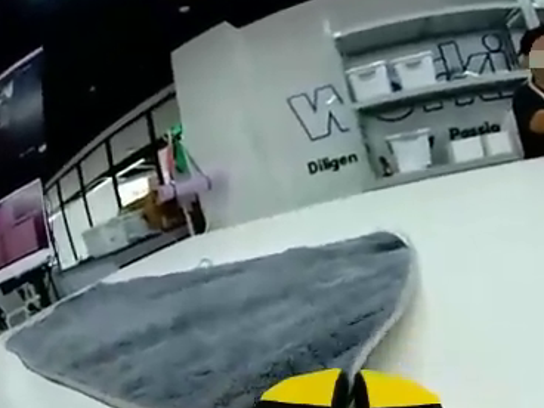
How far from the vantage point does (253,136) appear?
9.562 ft

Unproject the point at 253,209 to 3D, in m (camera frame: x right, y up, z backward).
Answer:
(-0.176, -0.048, -2.981)

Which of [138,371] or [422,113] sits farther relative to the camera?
[422,113]

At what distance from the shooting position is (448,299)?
19.5cm

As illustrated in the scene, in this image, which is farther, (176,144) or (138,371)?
(176,144)

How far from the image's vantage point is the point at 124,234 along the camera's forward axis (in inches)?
96.05

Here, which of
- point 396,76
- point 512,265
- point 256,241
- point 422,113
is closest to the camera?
point 512,265

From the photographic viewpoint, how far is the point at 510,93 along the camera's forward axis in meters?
2.034

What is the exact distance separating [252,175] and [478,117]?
2120 mm

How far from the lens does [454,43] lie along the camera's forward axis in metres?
2.168

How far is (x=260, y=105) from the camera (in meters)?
2.941

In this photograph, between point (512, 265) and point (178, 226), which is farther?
point (178, 226)

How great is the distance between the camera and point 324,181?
2.834 m

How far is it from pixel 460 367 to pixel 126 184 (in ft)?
16.585

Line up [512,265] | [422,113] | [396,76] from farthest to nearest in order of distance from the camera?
[422,113], [396,76], [512,265]

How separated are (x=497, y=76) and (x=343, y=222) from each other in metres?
1.877

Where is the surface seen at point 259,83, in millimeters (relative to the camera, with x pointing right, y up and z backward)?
(-164, 1173, -2918)

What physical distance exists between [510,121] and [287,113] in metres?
1.930

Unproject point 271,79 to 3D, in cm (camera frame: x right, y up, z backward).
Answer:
(-5.2, 120.5, -287.3)

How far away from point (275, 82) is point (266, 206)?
3.917 feet

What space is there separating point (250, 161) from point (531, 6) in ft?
9.030

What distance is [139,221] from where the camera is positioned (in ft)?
9.353

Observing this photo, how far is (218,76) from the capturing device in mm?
2923
